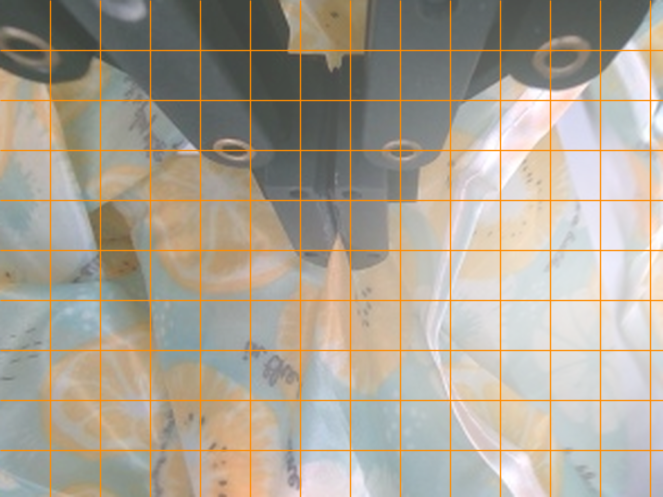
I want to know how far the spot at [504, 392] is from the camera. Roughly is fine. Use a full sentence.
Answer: The distance between the lens and the spot at [504, 392] is 0.15 meters.
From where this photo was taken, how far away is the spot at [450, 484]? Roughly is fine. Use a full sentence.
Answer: The image puts the spot at [450, 484] at a depth of 0.14 meters.
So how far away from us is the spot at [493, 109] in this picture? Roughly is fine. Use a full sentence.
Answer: The distance between the lens and the spot at [493, 109] is 0.11 meters.
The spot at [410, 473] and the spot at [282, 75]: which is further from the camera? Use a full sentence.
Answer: Between the spot at [282, 75] and the spot at [410, 473], the one that lies farther from the camera is the spot at [410, 473].
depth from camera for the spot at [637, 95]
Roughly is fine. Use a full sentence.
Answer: Seen from the camera, the spot at [637, 95] lies at a depth of 0.14 meters.
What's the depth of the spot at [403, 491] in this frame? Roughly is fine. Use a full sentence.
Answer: The spot at [403, 491] has a depth from the camera of 0.14 meters.
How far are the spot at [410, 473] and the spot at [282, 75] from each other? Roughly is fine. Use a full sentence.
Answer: The straight-line distance between the spot at [410, 473] and the spot at [282, 75] is 0.11 meters.
